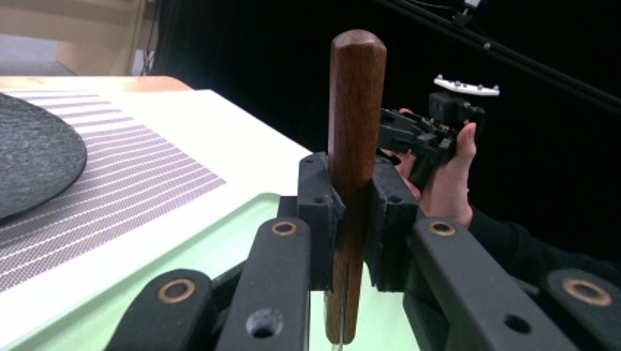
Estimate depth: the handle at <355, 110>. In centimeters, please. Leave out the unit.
8.2
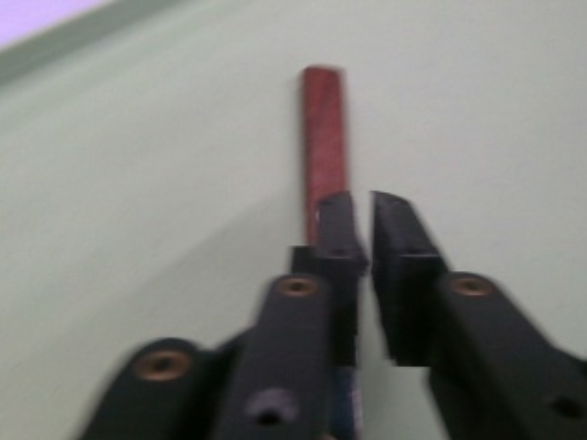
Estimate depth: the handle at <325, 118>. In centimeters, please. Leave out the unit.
14.4
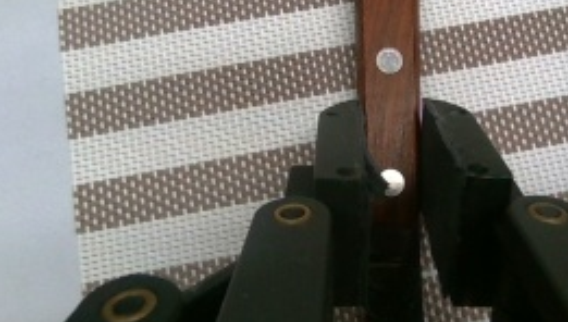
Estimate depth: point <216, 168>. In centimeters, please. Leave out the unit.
11.5
